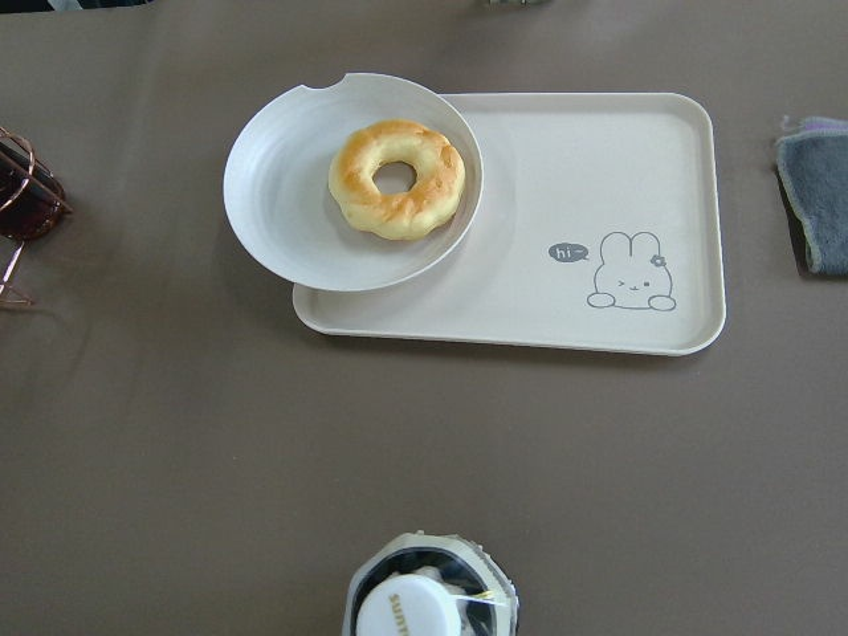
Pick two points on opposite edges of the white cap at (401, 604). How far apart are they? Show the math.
True size ≈ 3.0 cm
Edges: (362, 604), (456, 604)
Apparent size = 456 − 362 = 94 px
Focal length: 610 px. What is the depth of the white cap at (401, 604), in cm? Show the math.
Distance from the camera = focal length × true size / apparent size = 610 × 3.0 / 94 = 19.5 cm
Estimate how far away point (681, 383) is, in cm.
40.7
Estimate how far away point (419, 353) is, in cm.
44.1
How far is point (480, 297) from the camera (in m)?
0.450
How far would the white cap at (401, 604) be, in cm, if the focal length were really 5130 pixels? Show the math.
Distance from the camera = focal length × true size / apparent size = 5130 × 3.0 / 94 = 163.7 cm
